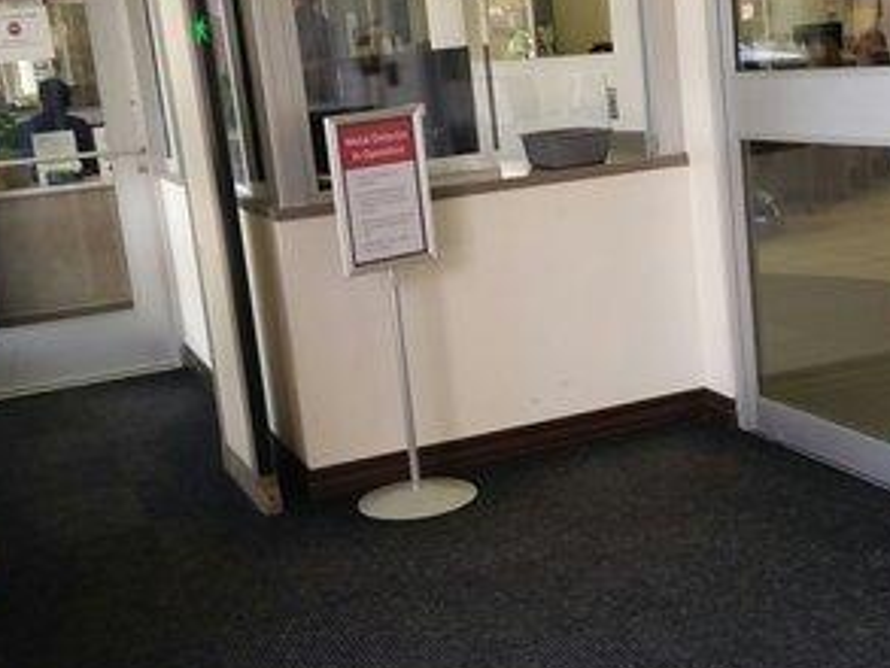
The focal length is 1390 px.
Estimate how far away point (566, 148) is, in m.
4.79
